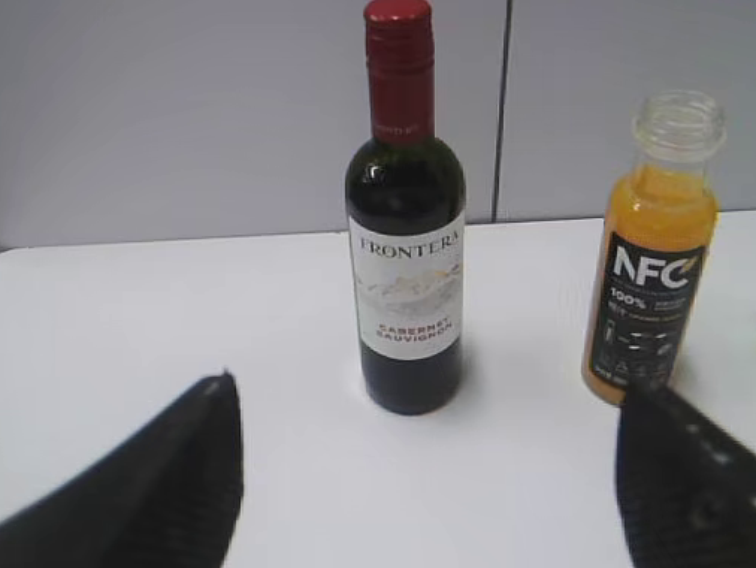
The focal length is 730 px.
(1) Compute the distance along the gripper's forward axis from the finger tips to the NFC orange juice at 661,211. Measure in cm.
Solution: Around 23.9 cm forward.
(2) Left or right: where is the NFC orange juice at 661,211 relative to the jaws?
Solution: Right, that's it.
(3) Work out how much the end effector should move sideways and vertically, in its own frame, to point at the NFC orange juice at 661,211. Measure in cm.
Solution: Go 11.6 cm right and 4.1 cm down.
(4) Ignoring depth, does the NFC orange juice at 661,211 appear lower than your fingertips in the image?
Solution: No.
